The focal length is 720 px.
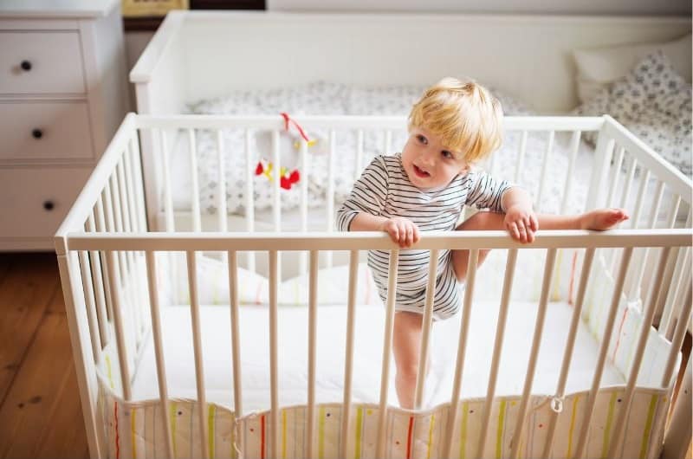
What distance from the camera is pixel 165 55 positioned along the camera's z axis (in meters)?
2.11

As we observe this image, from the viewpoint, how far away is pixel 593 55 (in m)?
2.61

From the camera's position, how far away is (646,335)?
1349 mm

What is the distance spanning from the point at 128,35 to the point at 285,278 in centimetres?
119

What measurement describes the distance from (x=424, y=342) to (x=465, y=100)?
439mm

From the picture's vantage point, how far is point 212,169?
2.07 m

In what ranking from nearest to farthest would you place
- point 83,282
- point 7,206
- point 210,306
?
point 83,282, point 210,306, point 7,206

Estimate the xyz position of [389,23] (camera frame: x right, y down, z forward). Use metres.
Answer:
(0.15, -0.74, 2.59)

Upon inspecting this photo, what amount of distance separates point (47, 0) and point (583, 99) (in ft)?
6.07

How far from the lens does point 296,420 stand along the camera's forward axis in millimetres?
1411

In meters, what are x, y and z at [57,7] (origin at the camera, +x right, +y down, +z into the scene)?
(-0.82, -0.63, 2.05)

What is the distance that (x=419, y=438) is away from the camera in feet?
4.67

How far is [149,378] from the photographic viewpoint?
1.59m

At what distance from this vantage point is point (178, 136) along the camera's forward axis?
237 cm

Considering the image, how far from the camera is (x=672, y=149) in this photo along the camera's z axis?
228cm

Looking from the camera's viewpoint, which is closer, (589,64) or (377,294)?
(377,294)

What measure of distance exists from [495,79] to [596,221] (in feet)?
5.21

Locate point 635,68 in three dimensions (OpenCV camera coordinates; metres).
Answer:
(1.02, -0.56, 2.53)

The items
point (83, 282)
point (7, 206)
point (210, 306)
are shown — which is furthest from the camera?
point (7, 206)

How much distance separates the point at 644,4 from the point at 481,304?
5.10ft

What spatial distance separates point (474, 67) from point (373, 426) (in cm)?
168

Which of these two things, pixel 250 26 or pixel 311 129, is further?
pixel 250 26

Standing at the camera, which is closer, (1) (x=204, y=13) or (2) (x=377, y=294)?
(2) (x=377, y=294)
